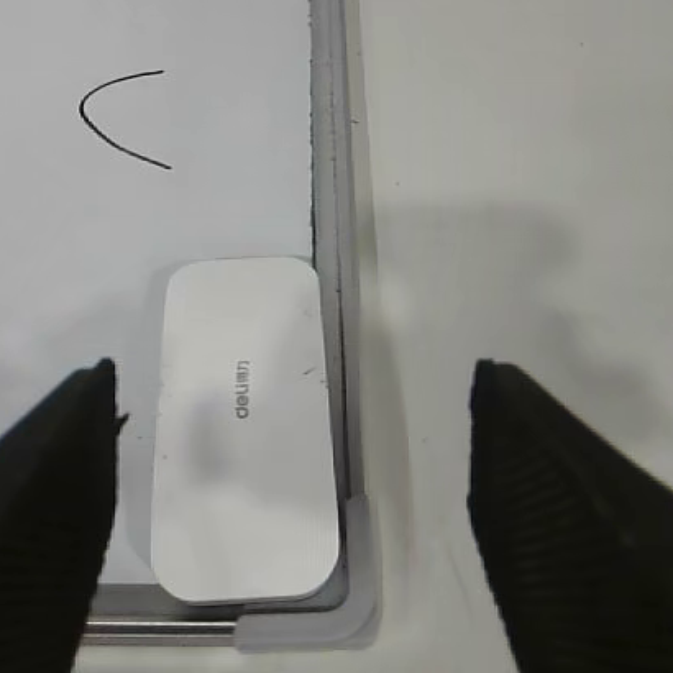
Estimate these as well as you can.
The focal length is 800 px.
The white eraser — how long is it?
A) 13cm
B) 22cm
A) 13cm
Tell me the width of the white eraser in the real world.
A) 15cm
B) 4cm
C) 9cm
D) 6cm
D) 6cm
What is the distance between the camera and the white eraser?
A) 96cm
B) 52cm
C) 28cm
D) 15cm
C) 28cm
